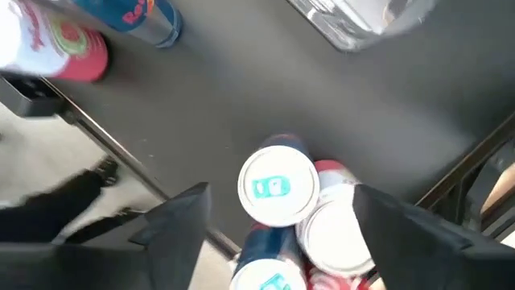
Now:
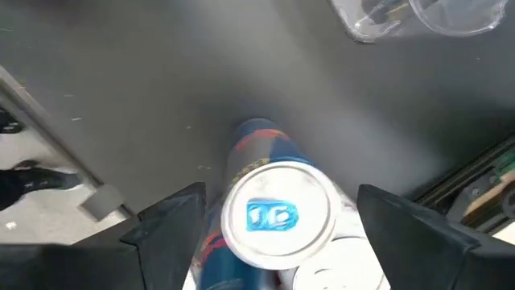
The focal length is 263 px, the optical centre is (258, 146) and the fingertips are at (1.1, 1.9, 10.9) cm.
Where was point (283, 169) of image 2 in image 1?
[273, 153]
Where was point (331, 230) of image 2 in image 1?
[316, 191]
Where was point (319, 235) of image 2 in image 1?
[310, 198]
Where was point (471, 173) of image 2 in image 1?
[493, 144]
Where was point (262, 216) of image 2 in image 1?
[265, 187]
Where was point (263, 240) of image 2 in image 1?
[269, 204]
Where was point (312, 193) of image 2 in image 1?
[298, 167]
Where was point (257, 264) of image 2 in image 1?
[268, 223]
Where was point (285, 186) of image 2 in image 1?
[277, 164]
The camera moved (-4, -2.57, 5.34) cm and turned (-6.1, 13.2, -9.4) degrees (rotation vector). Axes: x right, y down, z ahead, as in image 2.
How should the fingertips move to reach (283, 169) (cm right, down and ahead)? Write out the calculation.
In image 1: (273, 153)
Lens distortion: small
With the camera's turn undone = (273, 153) rotated by (6.1, -13.2, 9.4) degrees = (213, 122)
Parallax in x = 213 − 283 = -70 px
Pixels from centre = 213 − 258 = -45 px
Depth = (focal length × move right − pixels from centre × move ahead) ÷ parallax = (263 × (-4) − (-45) × 5.34) ÷ (-70) = (-1052 − (-240.3)) ÷ (-70) = -811.7 ÷ (-70) = 11.6 cm
Right of the camera = (x − centre x) × depth ÷ focal length = (283 − 258) × 11.6 ÷ 263 = 1.1 cm
Down from the camera = (y − centre y) × depth ÷ focal length = (169 − 146) × 11.6 ÷ 263 = 1.0 cm
From the fingertips = (right, down, depth) − fingertips = (1.1, 1.0, 11.6) − (1.1, 1.9, 10.9) = (0.0, -0.9, 0.7) cm
Would the fingertips close on that exact spot? maybe
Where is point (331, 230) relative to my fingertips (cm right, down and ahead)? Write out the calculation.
In image 1: (316, 191)
Lens distortion: small
With the camera's turn undone = (316, 191) rotated by (6.1, -13.2, 9.4) degrees = (249, 166)
Parallax in x = 249 − 331 = -82 px
Pixels from centre = 249 − 258 = -9 px
Depth = (focal length × move right − pixels from centre × move ahead) ÷ parallax = (263 × (-4) − (-9) × 5.34) ÷ (-82) = (-1052 − (-48.06)) ÷ (-82) = -1003.94 ÷ (-82) = 12.2 cm
Right of the camera = (x − centre x) × depth ÷ focal length = (331 − 258) × 12.2 ÷ 263 = 3.4 cm
Down from the camera = (y − centre y) × depth ÷ focal length = (230 − 146) × 12.2 ÷ 263 = 3.9 cm
From the fingertips = (right, down, depth) − fingertips = (3.4, 3.9, 12.2) − (1.1, 1.9, 10.9) = (2.3, 2.0, 1.3) cm
Would the fingertips close on that exact spot? no
